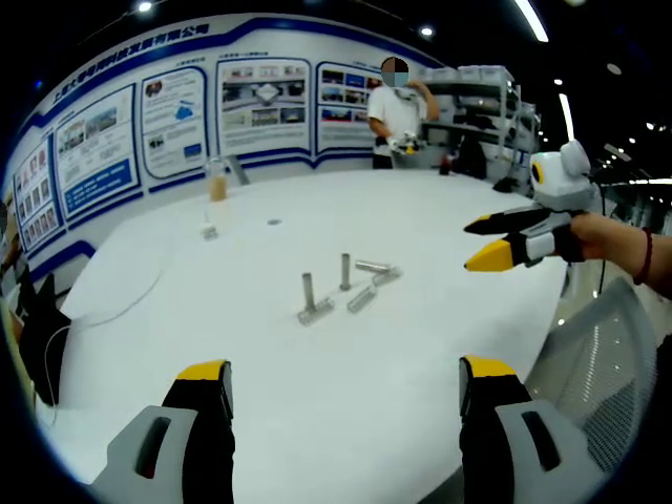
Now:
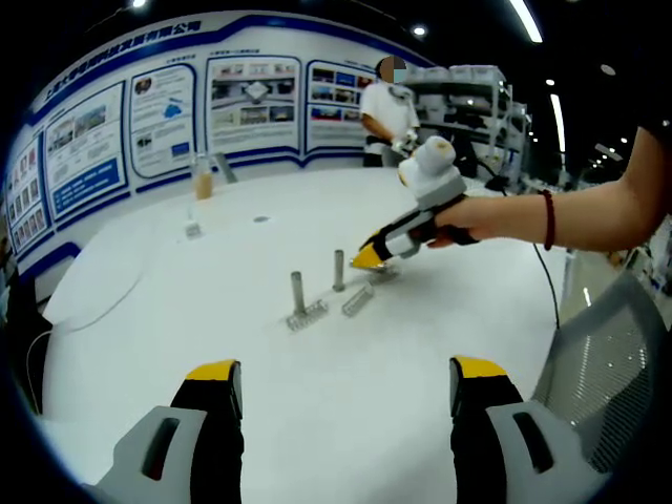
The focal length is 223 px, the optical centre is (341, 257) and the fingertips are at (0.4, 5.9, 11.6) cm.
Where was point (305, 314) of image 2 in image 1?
[315, 310]
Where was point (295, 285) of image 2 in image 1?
[306, 284]
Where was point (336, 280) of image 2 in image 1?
[343, 281]
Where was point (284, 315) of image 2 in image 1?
[295, 311]
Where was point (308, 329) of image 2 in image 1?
[317, 324]
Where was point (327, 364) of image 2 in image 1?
[332, 355]
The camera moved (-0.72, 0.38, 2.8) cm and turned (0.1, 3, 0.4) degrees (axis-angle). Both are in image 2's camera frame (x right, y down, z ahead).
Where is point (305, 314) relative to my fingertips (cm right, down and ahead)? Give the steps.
Same point in image 1: (315, 310)
Lens distortion: small
With the camera's turn undone = (315, 310) rotated by (-0.1, -3, -0.4) degrees = (303, 311)
Parallax in y = 311 − 314 = -3 px, too small to triangulate
Depth by eye ≈ 25.7 cm
Right of the camera ≈ -4.3 cm
Down from the camera ≈ 6.8 cm
Offset = (right, down, depth) − fingertips = (-4.3, 6.8, 25.7) − (0.4, 5.9, 11.6) = (-4.7, 0.9, 14.1) cm
Between the fingers? no
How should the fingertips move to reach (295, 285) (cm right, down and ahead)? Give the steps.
Same point in image 1: (306, 284)
Lens distortion: small
With the camera's turn undone = (306, 284) rotated by (-0.1, -3, -0.4) degrees = (294, 285)
Parallax in x = 294 − 295 = -1 px, too small to triangulate
Depth by eye ≈ 23.3 cm
Right of the camera = (x − centre x) × depth / focal length = (295 − 341) × 23.3 / 223 = -4.8 cm
Down from the camera = (y − centre y) × depth / focal length = (285 − 257) × 23.3 / 223 = 2.9 cm
Offset = (right, down, depth) − fingertips = (-4.8, 2.9, 23.3) − (0.4, 5.9, 11.6) = (-5.2, -3.0, 11.7) cm
Between the fingers? no
